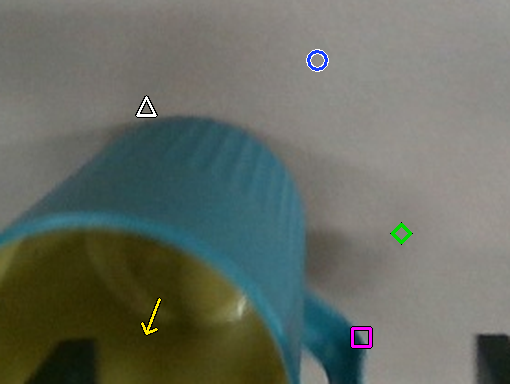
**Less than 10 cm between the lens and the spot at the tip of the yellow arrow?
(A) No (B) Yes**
A

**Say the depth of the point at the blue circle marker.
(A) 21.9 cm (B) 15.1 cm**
A

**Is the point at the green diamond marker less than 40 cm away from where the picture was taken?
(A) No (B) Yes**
B

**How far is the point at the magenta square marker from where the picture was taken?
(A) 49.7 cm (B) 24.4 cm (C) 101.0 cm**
B

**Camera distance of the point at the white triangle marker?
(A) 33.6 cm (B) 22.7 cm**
B

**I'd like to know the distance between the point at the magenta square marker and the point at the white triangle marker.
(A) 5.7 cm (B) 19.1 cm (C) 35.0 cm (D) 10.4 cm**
D

